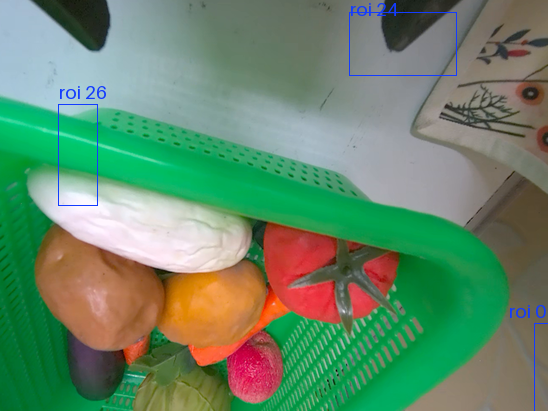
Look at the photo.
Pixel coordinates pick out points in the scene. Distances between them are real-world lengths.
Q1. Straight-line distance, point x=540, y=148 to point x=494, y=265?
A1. 89mm

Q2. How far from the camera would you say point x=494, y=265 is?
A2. 117mm

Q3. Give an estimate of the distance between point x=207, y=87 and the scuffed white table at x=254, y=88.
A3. 27mm

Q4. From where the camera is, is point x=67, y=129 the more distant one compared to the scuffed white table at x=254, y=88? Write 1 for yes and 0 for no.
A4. 0

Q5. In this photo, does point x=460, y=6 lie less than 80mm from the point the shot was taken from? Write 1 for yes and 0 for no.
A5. 0

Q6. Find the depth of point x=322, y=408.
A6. 224mm

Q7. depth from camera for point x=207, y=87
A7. 159mm

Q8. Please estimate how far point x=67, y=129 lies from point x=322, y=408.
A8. 241mm

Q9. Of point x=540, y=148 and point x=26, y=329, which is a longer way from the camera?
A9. point x=26, y=329

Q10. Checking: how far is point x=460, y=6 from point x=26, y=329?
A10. 333mm

